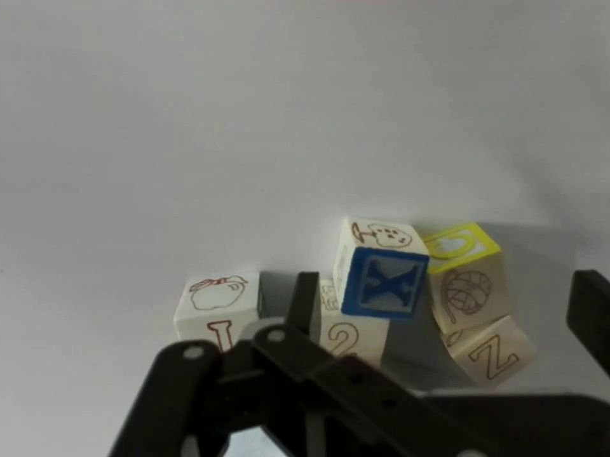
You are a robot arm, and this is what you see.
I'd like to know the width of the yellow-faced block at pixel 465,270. It's about 29 millimetres across.
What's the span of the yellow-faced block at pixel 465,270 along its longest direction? Around 41 millimetres, longest side.
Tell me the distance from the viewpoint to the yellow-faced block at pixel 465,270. Around 174 millimetres.
